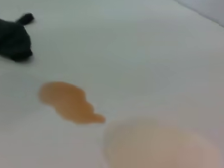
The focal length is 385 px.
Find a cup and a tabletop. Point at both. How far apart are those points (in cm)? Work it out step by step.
Cup: pixel (164, 157), depth ≈ 33.5 cm
Tabletop: pixel (106, 10), depth ≈ 64.5 cm
Difference across the image ≈ 14.8 cm
Depth difference = 64.5 - 33.5 = 31.0 cm
Distance = √(difference across the image² + depth difference²) = √(14.8² + 31.0²) = 34.4 cm
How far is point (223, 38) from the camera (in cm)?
58.9
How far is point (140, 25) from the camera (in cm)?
60.1
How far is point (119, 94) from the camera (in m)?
0.42
